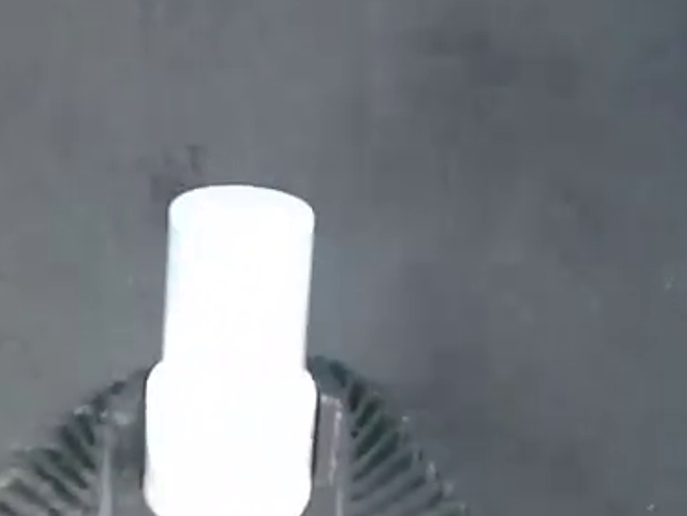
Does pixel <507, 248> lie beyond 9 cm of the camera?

yes

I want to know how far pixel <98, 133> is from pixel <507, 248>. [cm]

~9.7 cm

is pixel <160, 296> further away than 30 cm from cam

no

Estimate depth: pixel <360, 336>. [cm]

~19.9 cm

